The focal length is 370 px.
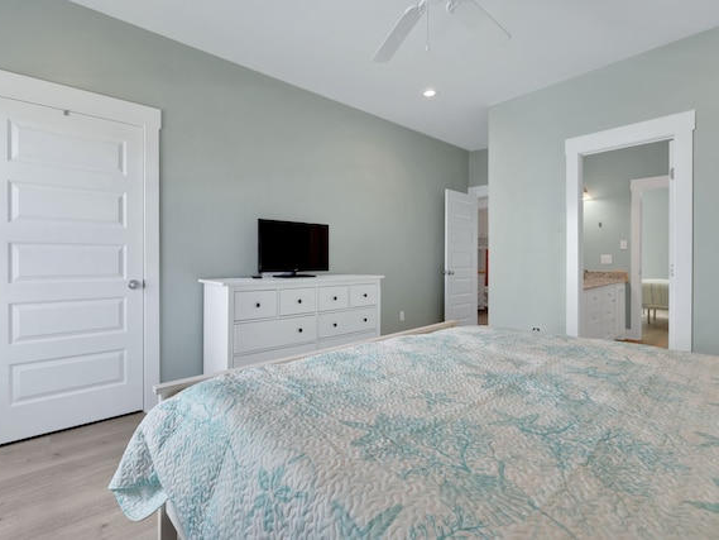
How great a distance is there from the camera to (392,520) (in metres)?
0.55

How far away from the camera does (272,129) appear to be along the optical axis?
3.25m

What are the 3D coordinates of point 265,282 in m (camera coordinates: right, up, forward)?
(-0.69, -0.09, 2.69)

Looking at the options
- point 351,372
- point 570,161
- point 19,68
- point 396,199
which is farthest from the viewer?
point 396,199

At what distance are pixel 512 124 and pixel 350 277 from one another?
2.20 meters

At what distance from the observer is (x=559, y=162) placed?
3.39m

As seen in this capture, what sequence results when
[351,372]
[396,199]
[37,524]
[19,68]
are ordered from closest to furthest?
[351,372] → [37,524] → [19,68] → [396,199]

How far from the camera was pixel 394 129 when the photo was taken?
14.3 ft

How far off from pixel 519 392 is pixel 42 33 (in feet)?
10.5

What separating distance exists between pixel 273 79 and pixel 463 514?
3.50 metres

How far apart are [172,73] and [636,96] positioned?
355 centimetres

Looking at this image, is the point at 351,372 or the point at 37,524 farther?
the point at 37,524

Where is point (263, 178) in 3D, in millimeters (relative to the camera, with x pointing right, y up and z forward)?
(-846, 797, 3200)

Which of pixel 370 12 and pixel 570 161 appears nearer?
pixel 370 12

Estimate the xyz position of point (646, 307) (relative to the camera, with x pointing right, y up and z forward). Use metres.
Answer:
(4.52, -0.60, 6.03)

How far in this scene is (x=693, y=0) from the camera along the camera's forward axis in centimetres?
235

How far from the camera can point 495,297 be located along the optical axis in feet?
12.6

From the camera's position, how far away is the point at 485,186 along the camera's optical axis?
5.32 meters

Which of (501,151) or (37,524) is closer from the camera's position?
(37,524)

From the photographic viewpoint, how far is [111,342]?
2.43m

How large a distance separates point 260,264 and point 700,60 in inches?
139

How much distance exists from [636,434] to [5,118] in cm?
318

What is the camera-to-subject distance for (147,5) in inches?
89.9
